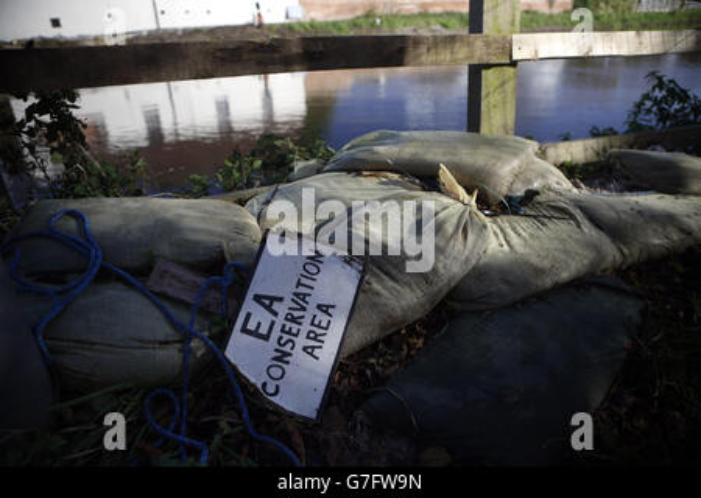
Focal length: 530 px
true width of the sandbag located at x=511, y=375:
314 millimetres
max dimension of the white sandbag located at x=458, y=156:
659 millimetres
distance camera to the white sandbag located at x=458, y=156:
1489 millimetres
